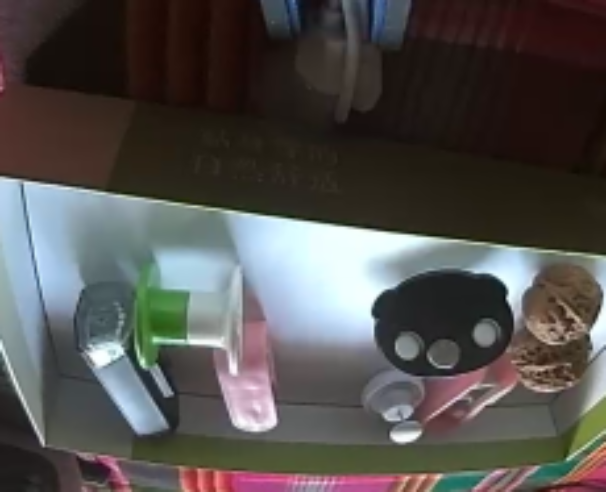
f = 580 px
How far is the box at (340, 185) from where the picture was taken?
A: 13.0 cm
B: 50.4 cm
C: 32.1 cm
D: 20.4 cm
A: 13.0 cm
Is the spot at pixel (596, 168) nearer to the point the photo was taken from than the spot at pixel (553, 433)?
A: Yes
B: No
A: Yes
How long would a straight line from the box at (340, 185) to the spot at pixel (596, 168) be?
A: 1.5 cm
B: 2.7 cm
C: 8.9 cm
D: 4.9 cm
C: 8.9 cm
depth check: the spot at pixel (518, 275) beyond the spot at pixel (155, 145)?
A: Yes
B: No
A: Yes
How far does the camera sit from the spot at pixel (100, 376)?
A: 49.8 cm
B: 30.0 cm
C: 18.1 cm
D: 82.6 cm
C: 18.1 cm
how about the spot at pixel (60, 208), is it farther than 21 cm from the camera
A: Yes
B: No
B: No
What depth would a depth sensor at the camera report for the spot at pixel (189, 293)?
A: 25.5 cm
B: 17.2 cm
B: 17.2 cm
